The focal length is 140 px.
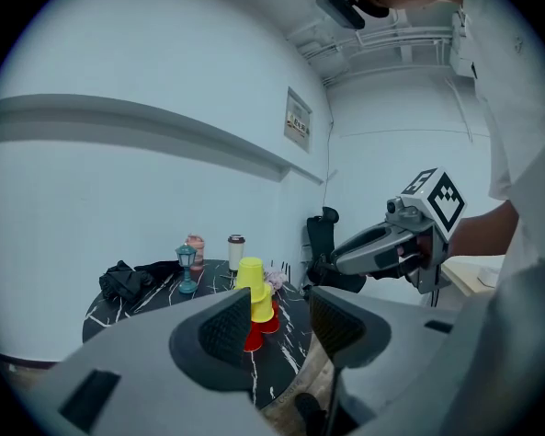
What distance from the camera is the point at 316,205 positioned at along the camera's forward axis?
1674 mm

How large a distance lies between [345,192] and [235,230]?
1.334 m

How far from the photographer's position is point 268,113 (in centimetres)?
89.7

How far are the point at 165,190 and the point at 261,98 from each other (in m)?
0.888

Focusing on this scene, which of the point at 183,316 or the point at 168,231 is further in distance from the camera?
the point at 168,231

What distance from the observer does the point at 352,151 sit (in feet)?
4.834

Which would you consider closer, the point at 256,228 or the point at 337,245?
the point at 256,228

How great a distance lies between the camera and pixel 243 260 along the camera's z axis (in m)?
0.272

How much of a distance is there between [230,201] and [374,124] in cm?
187.3

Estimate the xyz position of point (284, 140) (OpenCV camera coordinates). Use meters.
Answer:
(0.094, -0.639, 1.052)

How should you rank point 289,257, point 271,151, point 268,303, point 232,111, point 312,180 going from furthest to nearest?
point 312,180
point 289,257
point 271,151
point 232,111
point 268,303

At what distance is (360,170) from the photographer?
56.11 inches

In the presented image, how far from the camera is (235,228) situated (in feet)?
3.299

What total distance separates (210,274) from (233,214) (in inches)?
18.37

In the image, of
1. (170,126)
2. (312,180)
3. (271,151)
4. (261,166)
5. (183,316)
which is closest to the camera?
(183,316)

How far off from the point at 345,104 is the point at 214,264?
2.391 meters

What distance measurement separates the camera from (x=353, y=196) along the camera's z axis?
1.486m

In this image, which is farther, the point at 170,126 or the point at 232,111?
the point at 232,111

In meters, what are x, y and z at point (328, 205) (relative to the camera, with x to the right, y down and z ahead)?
(0.710, -0.160, 1.676)

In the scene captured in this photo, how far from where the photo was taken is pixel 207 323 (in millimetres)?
52

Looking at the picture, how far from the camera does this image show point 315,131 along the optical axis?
1.416m

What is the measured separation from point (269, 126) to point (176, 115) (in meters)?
0.631

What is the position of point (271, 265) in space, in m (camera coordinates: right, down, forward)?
(-0.011, 0.472, 1.334)
